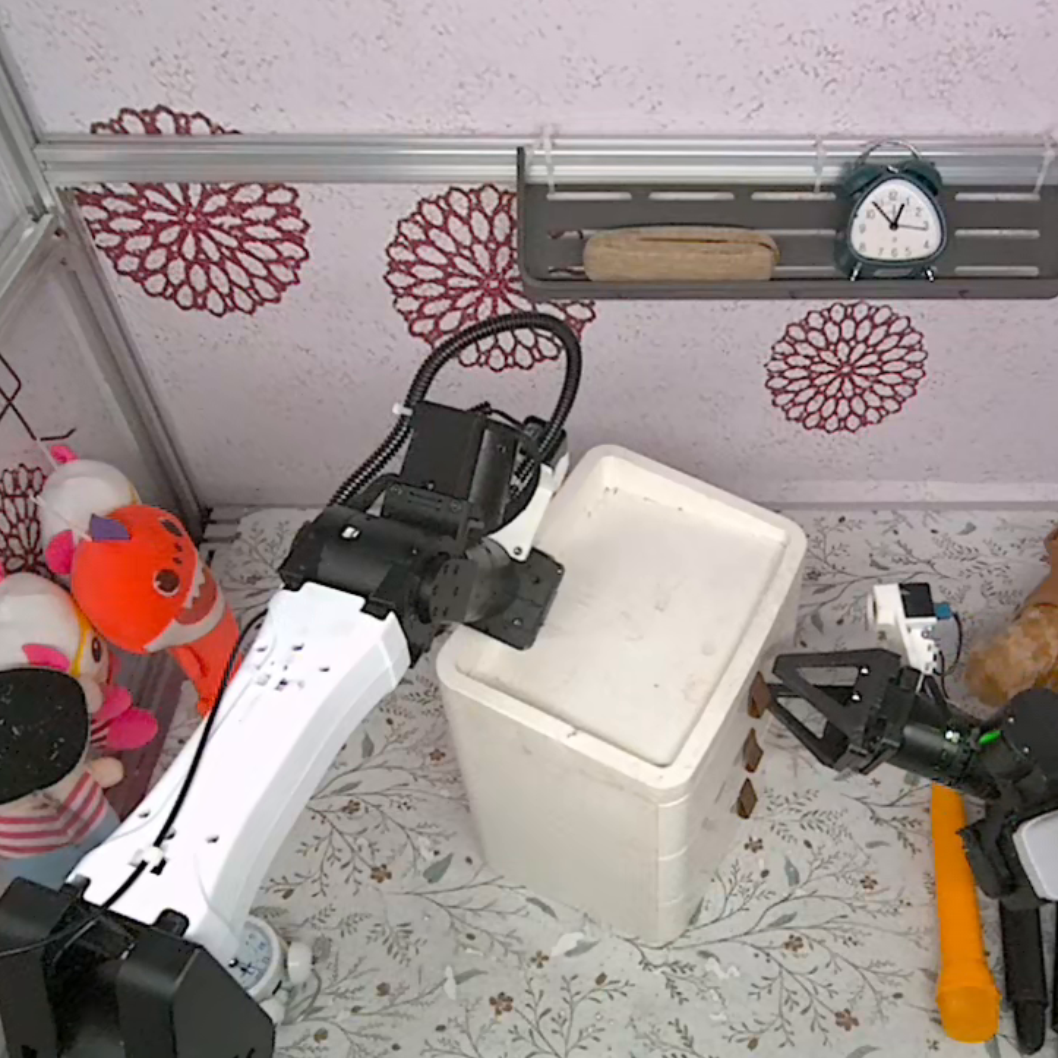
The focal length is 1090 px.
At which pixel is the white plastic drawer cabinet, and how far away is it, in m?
(606, 761), 0.734 m
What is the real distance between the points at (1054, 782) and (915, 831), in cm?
28.0
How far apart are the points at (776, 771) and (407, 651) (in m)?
0.54
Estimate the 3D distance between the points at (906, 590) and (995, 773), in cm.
15.9
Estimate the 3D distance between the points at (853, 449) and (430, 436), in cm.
71.5
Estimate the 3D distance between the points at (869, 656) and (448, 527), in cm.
32.9
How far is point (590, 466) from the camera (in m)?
0.89
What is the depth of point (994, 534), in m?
1.23
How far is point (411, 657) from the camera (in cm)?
56.7
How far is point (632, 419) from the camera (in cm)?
119.9
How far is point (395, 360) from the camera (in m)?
1.13
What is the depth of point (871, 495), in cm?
128.4
